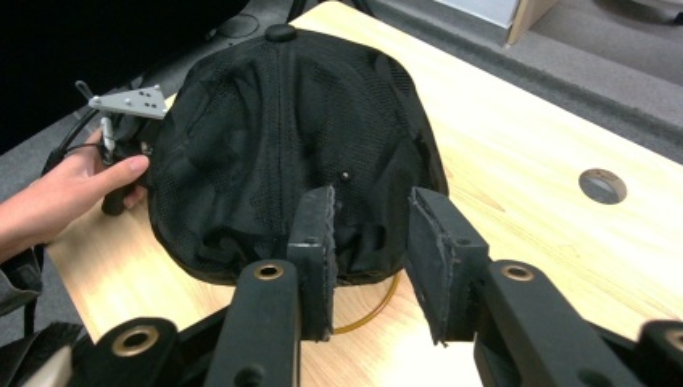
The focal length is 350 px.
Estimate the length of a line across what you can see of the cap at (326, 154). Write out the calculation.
True size ≈ 15.5 cm
Edge pixels: (154, 152), (437, 156)
Size in the image = √((437 - 154)² + (156 - 152)²) = 283 px
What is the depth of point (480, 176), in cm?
42.7
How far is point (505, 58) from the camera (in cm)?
142.2
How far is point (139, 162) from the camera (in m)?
0.361
